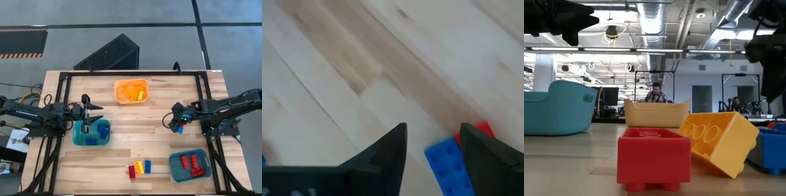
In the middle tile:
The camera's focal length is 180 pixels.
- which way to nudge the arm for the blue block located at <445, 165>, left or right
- That's right.
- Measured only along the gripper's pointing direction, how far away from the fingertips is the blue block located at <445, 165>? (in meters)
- That'd be 0.037 m.
